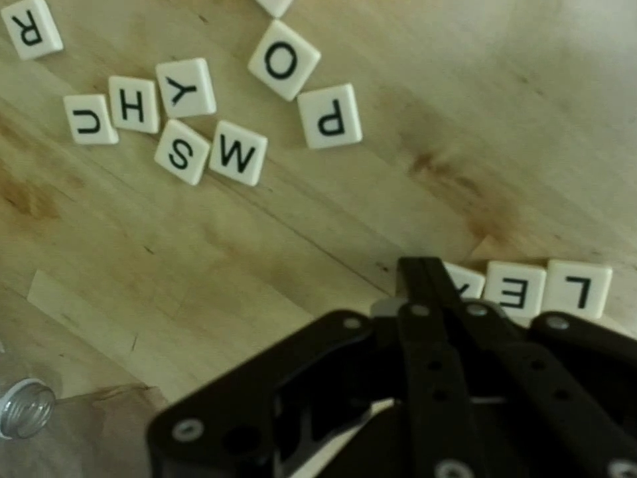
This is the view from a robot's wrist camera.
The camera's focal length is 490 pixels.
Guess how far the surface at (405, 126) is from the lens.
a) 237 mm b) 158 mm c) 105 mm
b)

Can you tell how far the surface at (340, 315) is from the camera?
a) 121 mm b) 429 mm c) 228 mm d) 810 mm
a)

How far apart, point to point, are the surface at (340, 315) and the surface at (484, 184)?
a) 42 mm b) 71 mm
b)

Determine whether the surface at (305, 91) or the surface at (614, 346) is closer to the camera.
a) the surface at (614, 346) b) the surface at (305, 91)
a)

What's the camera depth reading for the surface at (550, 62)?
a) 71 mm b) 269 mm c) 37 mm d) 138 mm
d)

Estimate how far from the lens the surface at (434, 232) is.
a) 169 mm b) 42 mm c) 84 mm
a)

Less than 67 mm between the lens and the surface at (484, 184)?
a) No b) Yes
a)

